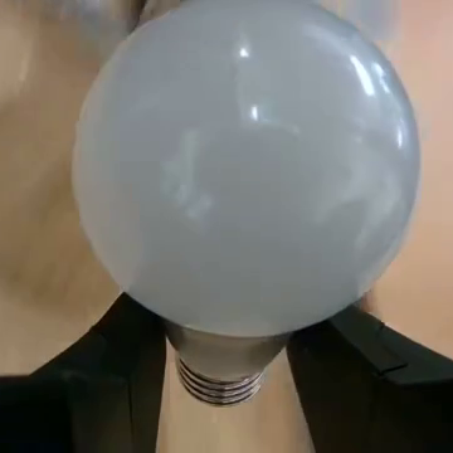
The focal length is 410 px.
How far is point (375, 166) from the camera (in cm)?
6.7
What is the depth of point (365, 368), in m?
0.065
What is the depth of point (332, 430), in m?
0.076
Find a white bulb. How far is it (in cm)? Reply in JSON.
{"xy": [246, 152], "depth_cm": 6.4}
